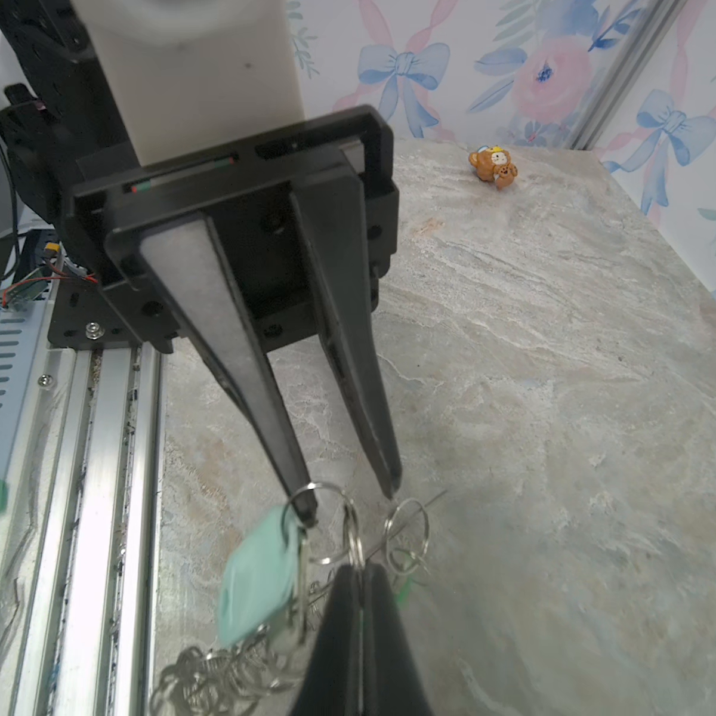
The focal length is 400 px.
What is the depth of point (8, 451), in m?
0.29
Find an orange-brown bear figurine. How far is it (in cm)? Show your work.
Position in the image: (491, 162)
Edge pixels: (482, 147), (506, 186)
Apparent size = sqrt((506 - 482)^2 + (186 - 147)^2) = 46 px
True size: about 6.4 cm
Depth = focal length * true size / apparent size = 400 * 6.4 / 46 = 55.7 cm
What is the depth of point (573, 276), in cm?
53.6
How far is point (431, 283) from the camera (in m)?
0.47
